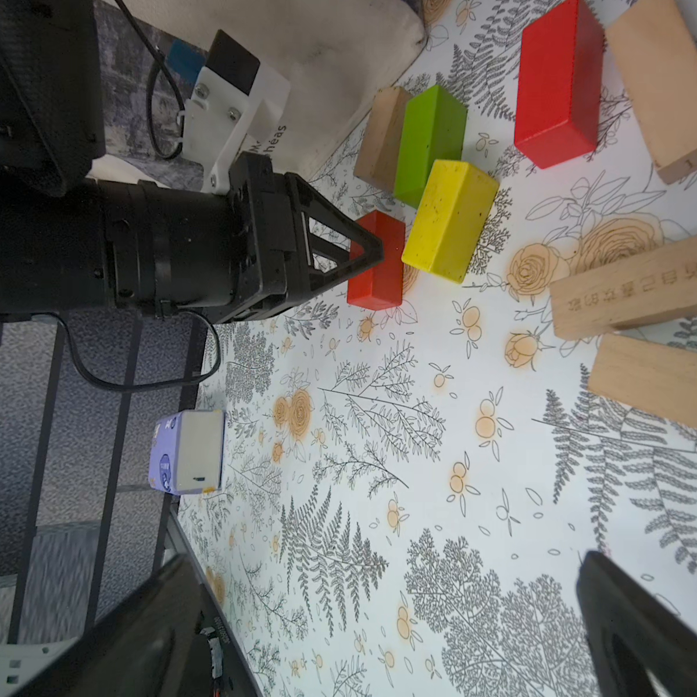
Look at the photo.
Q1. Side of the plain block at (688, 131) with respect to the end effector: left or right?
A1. right

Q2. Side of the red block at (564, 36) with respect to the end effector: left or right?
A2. right

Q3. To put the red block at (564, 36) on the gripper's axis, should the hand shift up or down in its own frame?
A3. up

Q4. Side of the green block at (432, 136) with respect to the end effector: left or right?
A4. right

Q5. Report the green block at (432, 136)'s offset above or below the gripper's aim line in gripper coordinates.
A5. 9.1 cm up

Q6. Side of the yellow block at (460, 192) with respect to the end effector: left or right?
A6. right

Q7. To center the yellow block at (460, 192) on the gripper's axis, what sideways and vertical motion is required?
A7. 4.1 cm right and 6.5 cm up

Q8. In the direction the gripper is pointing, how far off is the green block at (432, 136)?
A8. 20.6 cm

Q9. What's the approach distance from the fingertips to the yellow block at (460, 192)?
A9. 16.7 cm

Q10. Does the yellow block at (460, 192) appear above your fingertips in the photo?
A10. yes

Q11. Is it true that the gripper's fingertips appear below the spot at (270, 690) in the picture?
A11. no

